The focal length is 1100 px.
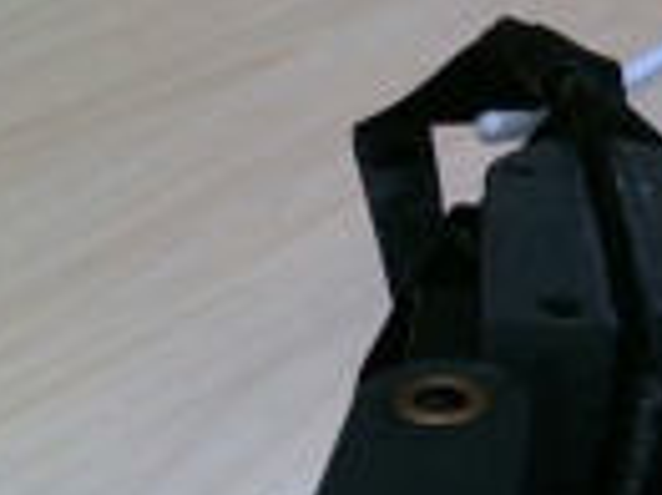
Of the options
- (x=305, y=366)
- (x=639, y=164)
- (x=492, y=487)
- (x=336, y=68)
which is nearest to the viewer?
(x=492, y=487)

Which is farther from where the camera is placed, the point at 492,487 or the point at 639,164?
the point at 639,164

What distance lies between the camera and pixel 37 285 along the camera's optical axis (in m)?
0.38

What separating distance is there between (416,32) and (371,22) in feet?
0.06

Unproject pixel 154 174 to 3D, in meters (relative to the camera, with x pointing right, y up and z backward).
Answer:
(-0.059, 0.025, -0.395)

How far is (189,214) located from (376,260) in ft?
0.22

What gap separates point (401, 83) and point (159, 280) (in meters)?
0.11

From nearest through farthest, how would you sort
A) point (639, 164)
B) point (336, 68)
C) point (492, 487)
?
point (492, 487) → point (639, 164) → point (336, 68)

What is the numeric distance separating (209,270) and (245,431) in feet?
0.19

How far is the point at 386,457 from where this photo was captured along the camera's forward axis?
0.07 meters

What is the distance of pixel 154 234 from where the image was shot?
38.2 cm

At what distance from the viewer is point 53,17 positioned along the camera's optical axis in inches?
17.27

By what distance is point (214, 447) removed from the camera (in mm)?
341

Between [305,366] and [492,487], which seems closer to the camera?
[492,487]

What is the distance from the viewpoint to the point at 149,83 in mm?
416

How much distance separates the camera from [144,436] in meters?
0.35

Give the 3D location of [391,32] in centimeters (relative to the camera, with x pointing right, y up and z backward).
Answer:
(2.4, 8.0, -41.1)

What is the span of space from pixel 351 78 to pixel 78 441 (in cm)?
15.6

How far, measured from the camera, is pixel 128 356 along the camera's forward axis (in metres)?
0.36

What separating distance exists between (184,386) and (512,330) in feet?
0.91

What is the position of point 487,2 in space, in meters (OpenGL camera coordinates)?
(0.060, 0.093, -0.412)

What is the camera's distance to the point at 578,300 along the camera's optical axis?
0.09 meters
